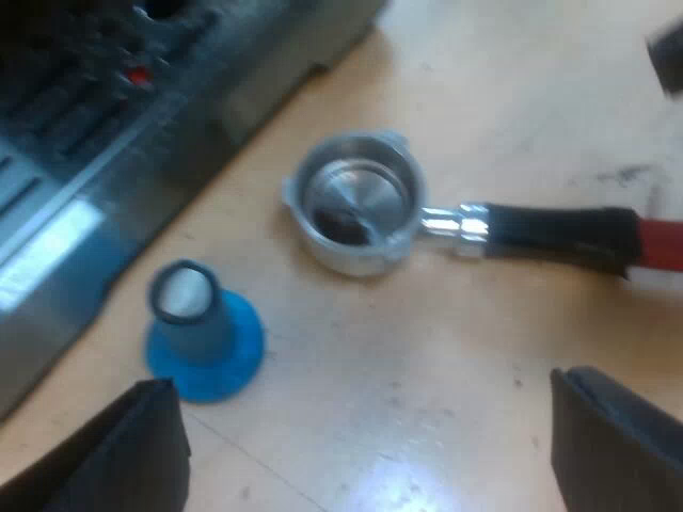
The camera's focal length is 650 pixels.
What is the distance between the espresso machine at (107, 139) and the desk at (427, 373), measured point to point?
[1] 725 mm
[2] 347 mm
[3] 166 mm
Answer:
[3]
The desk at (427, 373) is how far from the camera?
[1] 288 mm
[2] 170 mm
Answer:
[1]
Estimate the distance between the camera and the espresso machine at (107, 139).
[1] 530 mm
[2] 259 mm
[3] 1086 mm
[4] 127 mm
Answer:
[2]
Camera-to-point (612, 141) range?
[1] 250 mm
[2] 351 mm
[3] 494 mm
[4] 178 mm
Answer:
[2]
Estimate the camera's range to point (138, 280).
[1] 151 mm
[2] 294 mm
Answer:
[2]
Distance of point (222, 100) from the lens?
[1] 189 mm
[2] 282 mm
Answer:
[2]
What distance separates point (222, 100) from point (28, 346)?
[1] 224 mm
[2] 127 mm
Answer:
[2]
